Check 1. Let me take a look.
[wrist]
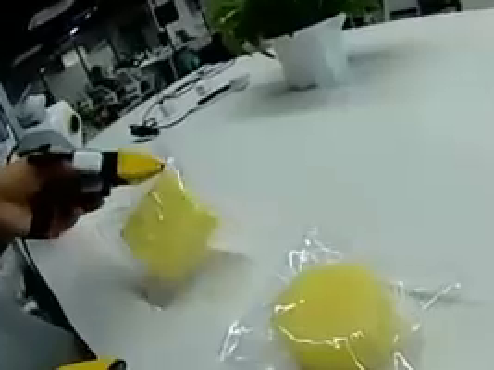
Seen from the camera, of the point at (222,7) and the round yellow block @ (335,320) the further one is the point at (222,7).
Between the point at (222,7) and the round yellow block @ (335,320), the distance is 685 millimetres.
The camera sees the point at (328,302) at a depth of 234 millimetres.
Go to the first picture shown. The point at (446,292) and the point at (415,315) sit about 28 millimetres from each other.
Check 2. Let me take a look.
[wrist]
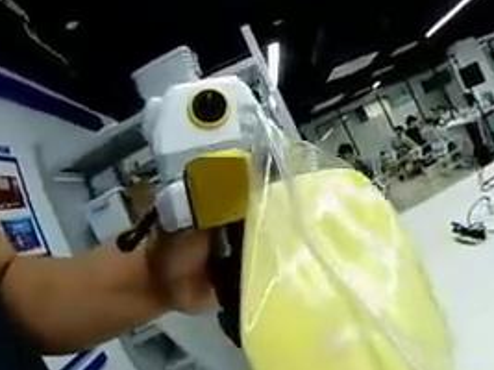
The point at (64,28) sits 2658 millimetres from the camera.
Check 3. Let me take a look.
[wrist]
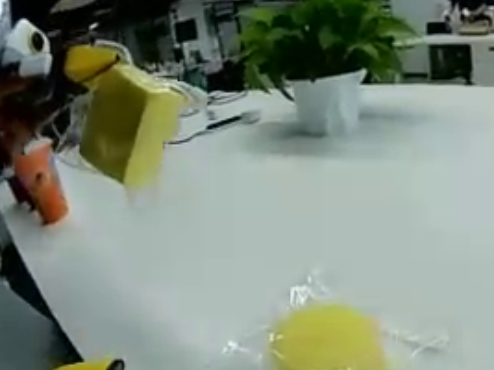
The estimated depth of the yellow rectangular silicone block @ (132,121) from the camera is 292 millimetres.
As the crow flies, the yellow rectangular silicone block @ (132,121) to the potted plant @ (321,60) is 538 millimetres.
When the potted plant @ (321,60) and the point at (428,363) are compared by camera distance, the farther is the potted plant @ (321,60).
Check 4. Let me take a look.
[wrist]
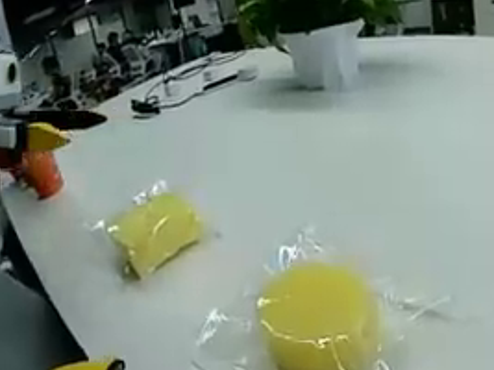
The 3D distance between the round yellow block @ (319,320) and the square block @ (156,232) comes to 216 millimetres.
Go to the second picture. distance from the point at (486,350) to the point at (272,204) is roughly 522 millimetres
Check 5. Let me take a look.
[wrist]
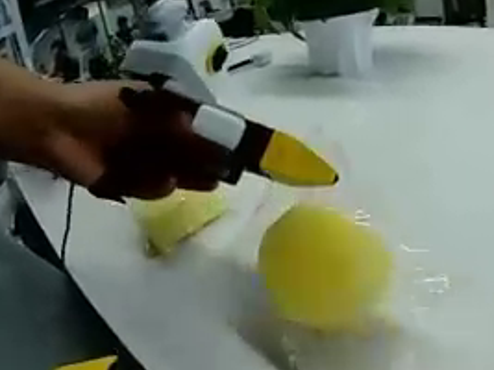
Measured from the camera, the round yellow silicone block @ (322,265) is 222 millimetres away.
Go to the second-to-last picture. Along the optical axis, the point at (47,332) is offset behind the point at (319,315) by 127 millimetres.
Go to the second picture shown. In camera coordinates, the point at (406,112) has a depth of 5032 millimetres.
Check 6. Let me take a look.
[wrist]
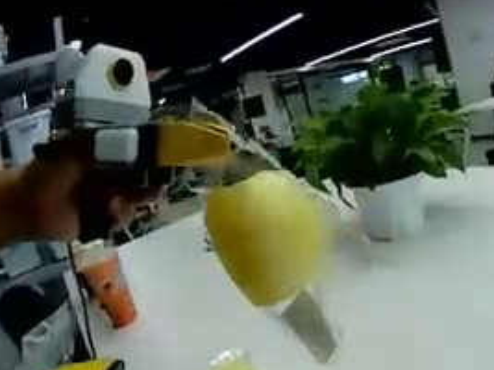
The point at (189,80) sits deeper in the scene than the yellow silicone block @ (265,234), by 5901 millimetres.
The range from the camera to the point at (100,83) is 291 millimetres.
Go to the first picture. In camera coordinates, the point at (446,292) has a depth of 238 millimetres.
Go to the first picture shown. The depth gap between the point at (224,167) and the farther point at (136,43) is 5266 millimetres.
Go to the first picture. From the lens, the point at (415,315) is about 237 millimetres away.
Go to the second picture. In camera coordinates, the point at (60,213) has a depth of 2361 millimetres.
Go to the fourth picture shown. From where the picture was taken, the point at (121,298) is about 367 millimetres away.
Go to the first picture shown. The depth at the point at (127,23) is 5734 millimetres.
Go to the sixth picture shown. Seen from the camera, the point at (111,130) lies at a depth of 251 millimetres.
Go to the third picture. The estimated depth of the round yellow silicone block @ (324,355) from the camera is 230 millimetres.
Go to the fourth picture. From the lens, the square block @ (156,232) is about 384 millimetres away.
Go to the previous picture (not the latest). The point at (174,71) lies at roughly 270 millimetres from the camera.
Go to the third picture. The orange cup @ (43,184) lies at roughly 719 millimetres from the camera.
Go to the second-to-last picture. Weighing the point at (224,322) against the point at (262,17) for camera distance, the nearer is the point at (224,322).
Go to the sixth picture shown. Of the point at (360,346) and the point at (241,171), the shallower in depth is the point at (241,171).
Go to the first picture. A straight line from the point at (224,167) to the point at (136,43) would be 6008 millimetres long.
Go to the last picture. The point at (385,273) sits 650 millimetres from the camera.
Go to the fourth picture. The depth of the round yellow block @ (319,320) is 217 millimetres.
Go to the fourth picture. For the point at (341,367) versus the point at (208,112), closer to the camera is the point at (341,367).
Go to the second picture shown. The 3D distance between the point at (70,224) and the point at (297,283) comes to 2643 millimetres.
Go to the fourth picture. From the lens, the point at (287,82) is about 957 millimetres away.
